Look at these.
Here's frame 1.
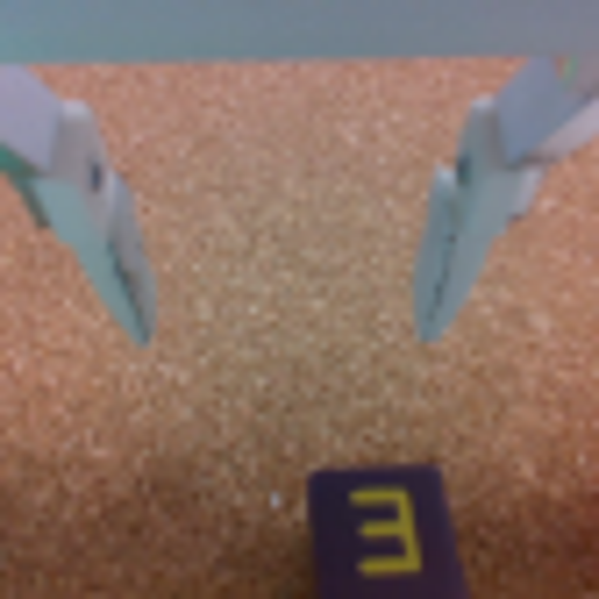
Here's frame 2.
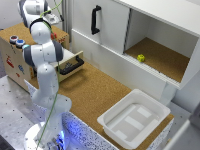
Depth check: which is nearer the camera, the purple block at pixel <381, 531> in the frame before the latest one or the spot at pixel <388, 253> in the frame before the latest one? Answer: the purple block at pixel <381, 531> in the frame before the latest one
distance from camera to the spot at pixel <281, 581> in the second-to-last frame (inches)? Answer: about 8.2 inches
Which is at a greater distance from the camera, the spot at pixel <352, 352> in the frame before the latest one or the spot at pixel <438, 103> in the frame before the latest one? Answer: the spot at pixel <438, 103> in the frame before the latest one
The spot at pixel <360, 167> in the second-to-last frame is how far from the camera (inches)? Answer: about 13.0 inches
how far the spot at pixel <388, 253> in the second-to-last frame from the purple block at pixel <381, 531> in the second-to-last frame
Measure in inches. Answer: about 5.3 inches
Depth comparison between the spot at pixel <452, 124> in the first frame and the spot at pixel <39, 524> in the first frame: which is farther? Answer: the spot at pixel <452, 124> in the first frame
